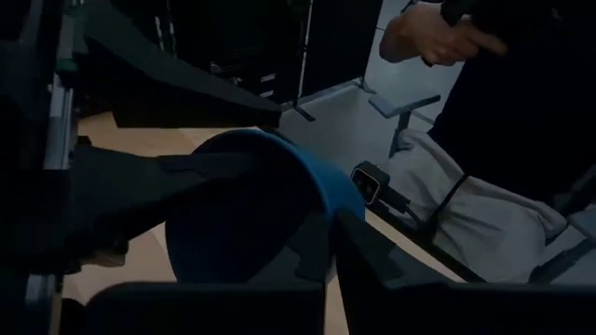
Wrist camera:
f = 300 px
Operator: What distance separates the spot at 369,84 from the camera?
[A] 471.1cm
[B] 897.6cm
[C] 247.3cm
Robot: C
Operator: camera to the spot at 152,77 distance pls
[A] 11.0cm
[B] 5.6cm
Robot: A
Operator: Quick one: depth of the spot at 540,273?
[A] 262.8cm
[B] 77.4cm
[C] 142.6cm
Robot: B
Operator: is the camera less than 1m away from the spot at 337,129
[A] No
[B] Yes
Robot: A
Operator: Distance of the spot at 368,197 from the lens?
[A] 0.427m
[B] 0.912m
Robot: A
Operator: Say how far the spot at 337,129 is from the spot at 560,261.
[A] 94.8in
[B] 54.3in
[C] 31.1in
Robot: B
